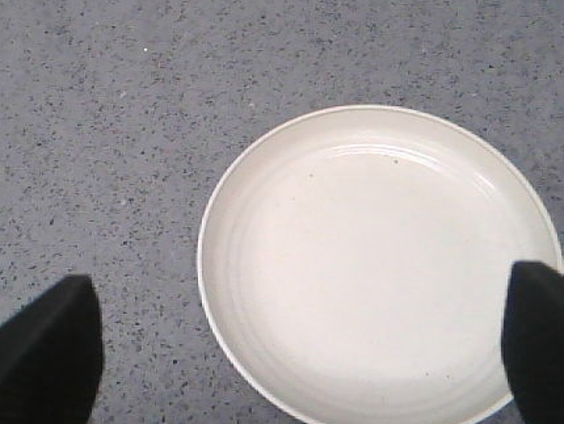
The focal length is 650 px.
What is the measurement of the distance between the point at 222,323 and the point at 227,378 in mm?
31

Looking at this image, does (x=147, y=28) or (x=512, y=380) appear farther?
(x=147, y=28)

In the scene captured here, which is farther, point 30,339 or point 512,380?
point 512,380

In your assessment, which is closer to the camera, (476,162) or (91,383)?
(91,383)

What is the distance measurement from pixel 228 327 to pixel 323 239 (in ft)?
0.249

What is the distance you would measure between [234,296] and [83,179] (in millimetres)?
136

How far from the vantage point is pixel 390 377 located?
1.121 ft

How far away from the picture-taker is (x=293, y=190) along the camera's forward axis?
0.395m

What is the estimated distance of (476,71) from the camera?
45.5 cm

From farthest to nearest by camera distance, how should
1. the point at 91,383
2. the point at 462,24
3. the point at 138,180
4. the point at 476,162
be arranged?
1. the point at 462,24
2. the point at 138,180
3. the point at 476,162
4. the point at 91,383

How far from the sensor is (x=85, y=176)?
16.61 inches

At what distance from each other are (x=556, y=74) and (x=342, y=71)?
5.93 inches

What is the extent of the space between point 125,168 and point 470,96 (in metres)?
0.237

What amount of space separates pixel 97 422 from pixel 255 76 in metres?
0.241

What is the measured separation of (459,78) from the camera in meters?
0.453

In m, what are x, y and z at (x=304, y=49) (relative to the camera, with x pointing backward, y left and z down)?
(-0.470, -0.017, -0.119)

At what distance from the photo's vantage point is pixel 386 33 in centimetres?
47.8

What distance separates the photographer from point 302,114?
0.438 metres

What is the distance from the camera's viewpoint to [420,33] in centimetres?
47.7

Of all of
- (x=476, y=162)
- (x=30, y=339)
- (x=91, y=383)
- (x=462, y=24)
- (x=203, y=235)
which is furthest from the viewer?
(x=462, y=24)

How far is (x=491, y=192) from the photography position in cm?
38.4

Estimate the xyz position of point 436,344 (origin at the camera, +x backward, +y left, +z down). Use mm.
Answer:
(-348, -80, 69)

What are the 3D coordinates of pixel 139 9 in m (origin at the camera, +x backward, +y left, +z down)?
(-0.500, 0.111, -0.157)
